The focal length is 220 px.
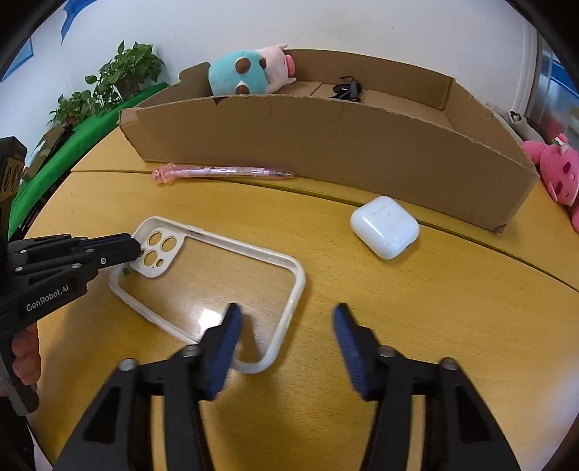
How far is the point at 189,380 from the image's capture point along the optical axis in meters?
0.059

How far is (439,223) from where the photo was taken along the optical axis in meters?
0.159

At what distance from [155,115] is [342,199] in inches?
7.78

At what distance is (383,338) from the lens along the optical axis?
11.7 centimetres

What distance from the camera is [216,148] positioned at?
188 millimetres

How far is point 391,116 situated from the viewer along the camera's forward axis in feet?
0.362

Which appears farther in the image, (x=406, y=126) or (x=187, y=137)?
(x=187, y=137)

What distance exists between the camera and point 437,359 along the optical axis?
4.07 inches

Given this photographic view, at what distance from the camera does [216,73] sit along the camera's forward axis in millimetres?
252

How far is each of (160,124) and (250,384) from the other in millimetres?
238

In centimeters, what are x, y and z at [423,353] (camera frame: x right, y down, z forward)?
(8.4, 6.4, 10.8)

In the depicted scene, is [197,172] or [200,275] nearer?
[200,275]

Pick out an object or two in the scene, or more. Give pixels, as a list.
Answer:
- plain white wall [325,21]

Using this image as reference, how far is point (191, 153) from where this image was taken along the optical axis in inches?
8.04

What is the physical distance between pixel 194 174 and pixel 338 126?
148 millimetres

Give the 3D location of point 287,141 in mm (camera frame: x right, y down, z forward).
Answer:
(0, -84, 160)

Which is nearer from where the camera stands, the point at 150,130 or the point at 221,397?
the point at 221,397

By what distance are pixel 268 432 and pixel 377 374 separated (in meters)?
0.076
